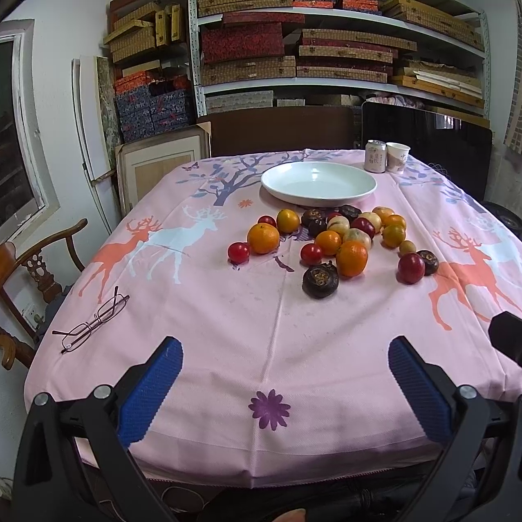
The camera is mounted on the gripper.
- In standard pixel coordinates, does the red tomato at column 239, row 249 have a smaller x-coordinate than the paper cup?
= yes
- Pulled directly away from the camera, would the paper cup lead the way ahead of the large orange at column 353, row 253?
= yes
- From the camera's spot, on which side of the red tomato at column 239, row 249 should I tell someone to look for the paper cup, right or left?
= right
- If I tell someone to run a cable straight from the camera to one object, which needs more cable, the red tomato at column 239, row 249 or the paper cup?
= the paper cup
